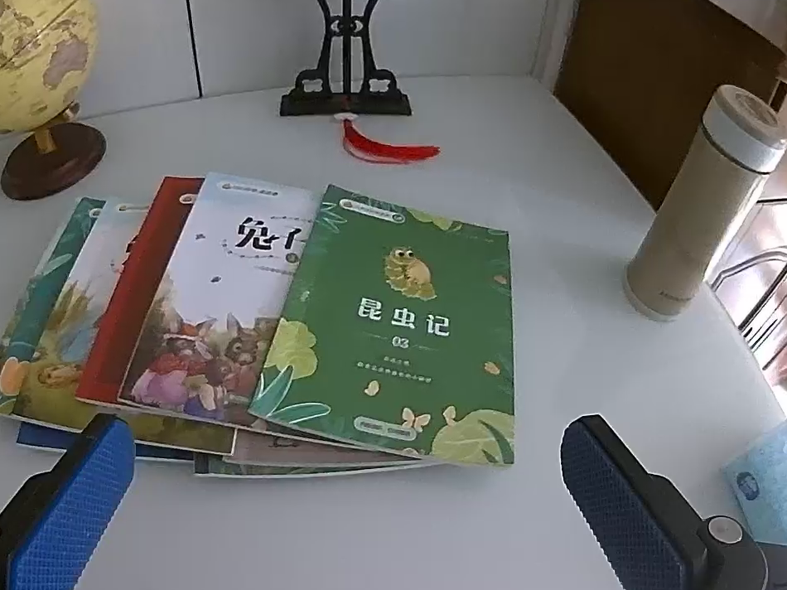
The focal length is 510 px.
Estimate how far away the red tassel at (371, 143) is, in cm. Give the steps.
Real span ≈ 9.4 cm
Edge pixels: (343, 135), (424, 160)
Span in the image = √((424 − 343)² + (160 − 135)²) = 85 px
Distance from the camera = focal length × real span ÷ span in the image = 510 × 9.4 ÷ 85 = 56.4 cm
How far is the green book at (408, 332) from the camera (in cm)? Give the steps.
Real span ≈ 16.4 cm
Edge pixels: (286, 300), (511, 360)
Span in the image = √((511 − 286)² + (360 − 300)²) = 233 px
Distance from the camera = focal length × real span ÷ span in the image = 510 × 16.4 ÷ 233 = 35.9 cm
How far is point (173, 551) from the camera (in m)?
0.266
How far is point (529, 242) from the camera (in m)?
0.450
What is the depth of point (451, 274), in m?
0.393
